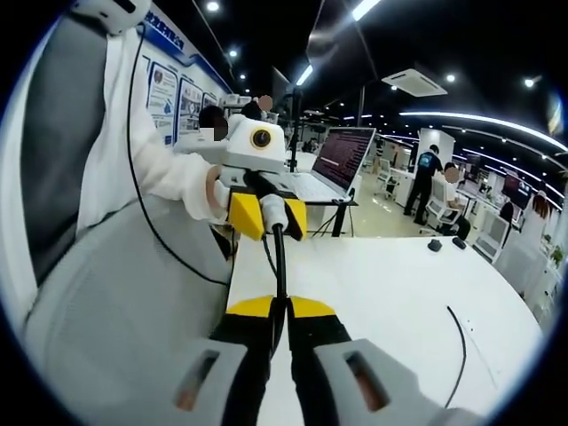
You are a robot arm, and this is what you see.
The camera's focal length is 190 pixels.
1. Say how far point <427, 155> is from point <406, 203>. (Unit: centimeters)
Approximately 122.9 centimeters.
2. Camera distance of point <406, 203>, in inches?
Approximately 134.8 inches.
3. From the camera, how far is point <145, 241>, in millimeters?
Approximately 213 millimeters.
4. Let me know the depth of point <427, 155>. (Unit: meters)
Approximately 2.510 meters.
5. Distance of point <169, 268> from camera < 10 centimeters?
No.
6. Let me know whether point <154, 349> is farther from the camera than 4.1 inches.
Yes.
